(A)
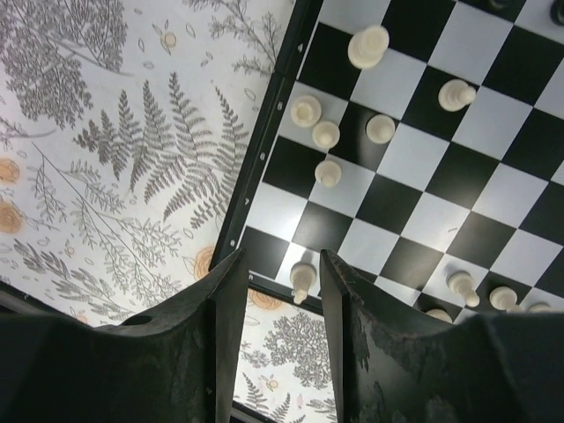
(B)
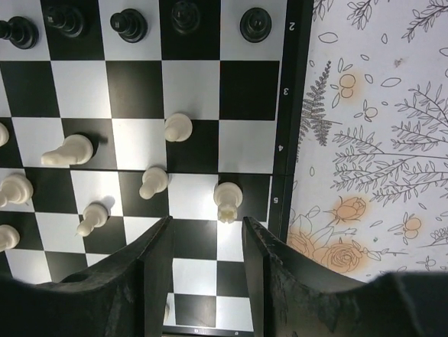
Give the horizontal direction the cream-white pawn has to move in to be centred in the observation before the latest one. left
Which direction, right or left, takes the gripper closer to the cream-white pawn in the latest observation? left
